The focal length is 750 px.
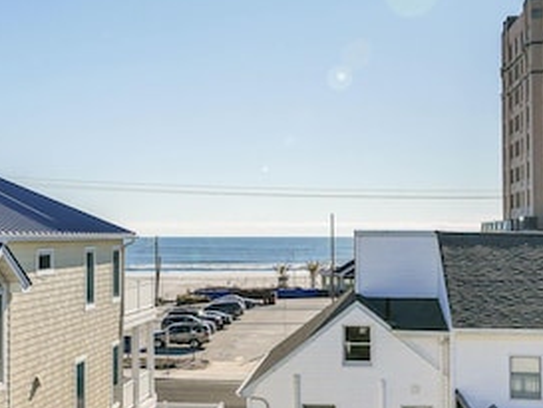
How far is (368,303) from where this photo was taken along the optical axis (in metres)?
18.6

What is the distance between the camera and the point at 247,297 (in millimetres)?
76947

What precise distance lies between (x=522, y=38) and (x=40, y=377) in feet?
232

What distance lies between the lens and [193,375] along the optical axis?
135 feet

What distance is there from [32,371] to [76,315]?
8.97 ft

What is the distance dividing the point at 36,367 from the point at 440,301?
378 inches

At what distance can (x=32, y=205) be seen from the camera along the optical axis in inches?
735

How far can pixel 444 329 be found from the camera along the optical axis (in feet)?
56.6

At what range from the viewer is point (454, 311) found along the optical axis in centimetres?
1739

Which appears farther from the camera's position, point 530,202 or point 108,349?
point 530,202

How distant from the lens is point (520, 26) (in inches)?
3063

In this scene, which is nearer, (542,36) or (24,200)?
(24,200)

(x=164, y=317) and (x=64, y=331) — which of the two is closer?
(x=64, y=331)

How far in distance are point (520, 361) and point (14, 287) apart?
1111 cm

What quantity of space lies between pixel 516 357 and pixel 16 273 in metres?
11.0

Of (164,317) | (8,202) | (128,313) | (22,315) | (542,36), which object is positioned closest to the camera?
(22,315)

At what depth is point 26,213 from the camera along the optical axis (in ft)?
56.5

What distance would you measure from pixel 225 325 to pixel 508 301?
143 ft

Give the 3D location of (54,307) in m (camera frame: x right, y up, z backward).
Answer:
(-4.89, -2.34, -16.65)

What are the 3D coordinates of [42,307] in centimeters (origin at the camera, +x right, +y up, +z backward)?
(-496, -224, -1599)

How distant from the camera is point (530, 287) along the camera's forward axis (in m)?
18.1

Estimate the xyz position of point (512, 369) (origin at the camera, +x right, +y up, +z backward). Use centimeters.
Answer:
(541, -374, -1708)

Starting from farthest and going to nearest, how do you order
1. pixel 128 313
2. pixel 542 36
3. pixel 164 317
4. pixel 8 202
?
pixel 542 36
pixel 164 317
pixel 128 313
pixel 8 202
